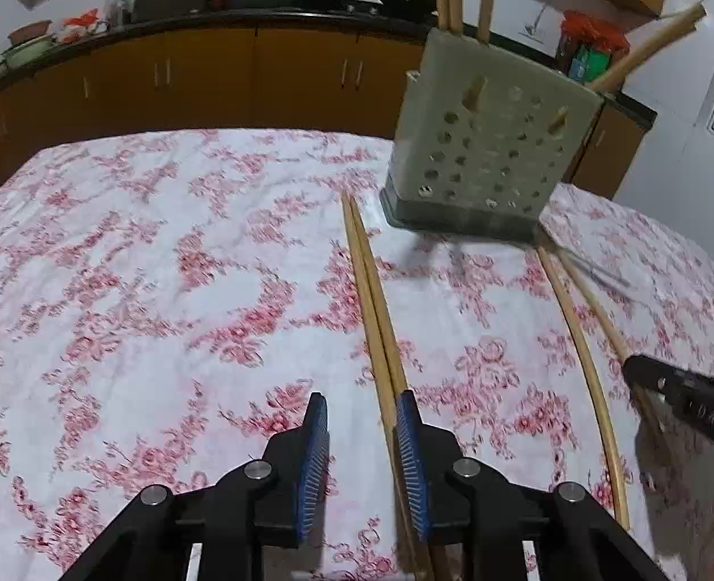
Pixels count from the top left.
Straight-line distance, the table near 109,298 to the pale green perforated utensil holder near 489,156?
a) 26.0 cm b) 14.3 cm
a
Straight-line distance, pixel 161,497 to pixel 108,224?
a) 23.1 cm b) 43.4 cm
a
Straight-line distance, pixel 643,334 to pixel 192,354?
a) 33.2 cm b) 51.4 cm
a
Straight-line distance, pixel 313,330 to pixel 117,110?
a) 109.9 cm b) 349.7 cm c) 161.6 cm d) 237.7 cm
c
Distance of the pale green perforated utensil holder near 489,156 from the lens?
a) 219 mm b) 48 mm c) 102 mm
a
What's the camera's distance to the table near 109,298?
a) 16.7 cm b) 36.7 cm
a
